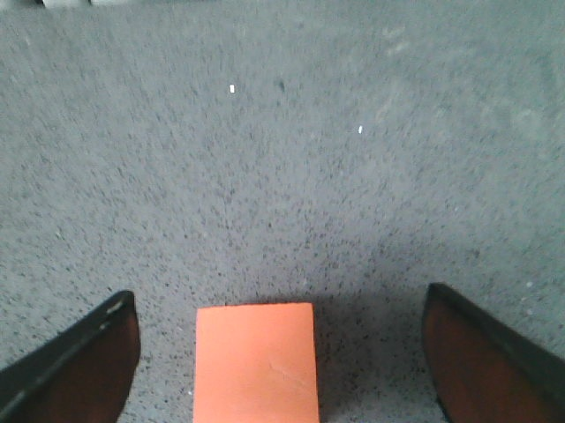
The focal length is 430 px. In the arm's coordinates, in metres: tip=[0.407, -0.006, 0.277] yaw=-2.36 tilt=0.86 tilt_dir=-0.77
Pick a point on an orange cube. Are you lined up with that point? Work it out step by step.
Orange cube: at (256, 352)
Where the gripper would land if it went straight down: (296, 372)
Error right in the image ≈ -0.020 m
Error up in the image ≈ 0.010 m
Image right, in the arm's axes = (cos(yaw), sin(yaw)) = (cos(-2.36), sin(-2.36)) = (-0.710, -0.704)
Image up, in the arm's axes = (-sin(yaw), cos(yaw)) = (0.704, -0.710)
Move = error right × image right + error up × image up = -0.020 × (-0.710, -0.704) + 0.010 × (0.704, -0.710) = (0.021, 0.007) m
New position = tip + move = (0.407, -0.006) + (0.021, 0.007) = (0.428, 0.001) m
Length of the move = √(0.021² + 0.007²) = 0.022 m
Lined up (within 0.02 m)? 0.022 ≥ 0.02, so no
